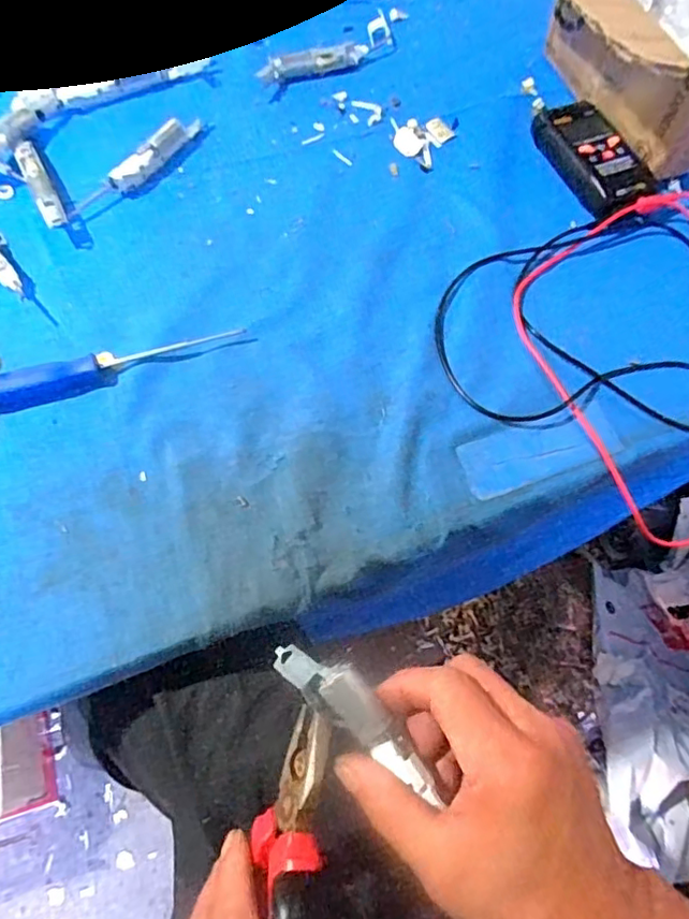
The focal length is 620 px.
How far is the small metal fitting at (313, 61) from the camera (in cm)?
56.5
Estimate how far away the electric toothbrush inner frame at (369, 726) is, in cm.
29.4
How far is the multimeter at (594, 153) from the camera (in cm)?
52.3
